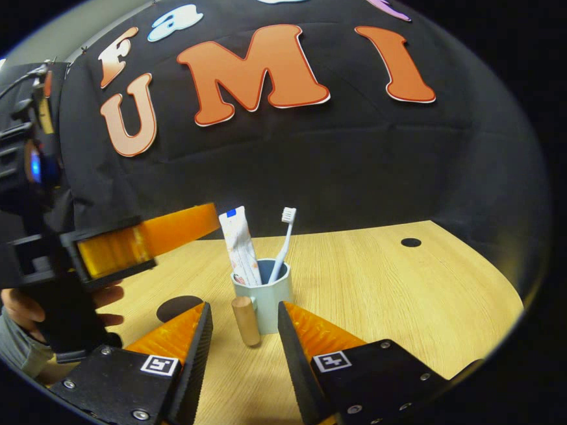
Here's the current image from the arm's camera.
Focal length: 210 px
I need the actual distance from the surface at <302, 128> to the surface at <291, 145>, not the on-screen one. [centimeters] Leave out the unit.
5.8

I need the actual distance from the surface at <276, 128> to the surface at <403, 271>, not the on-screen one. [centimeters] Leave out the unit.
46.6

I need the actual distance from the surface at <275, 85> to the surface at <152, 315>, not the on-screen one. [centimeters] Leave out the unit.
63.9

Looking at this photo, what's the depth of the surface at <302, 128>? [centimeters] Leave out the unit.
50.8

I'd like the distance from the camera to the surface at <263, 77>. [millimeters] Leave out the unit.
455

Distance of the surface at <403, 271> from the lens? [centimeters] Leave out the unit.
34.2

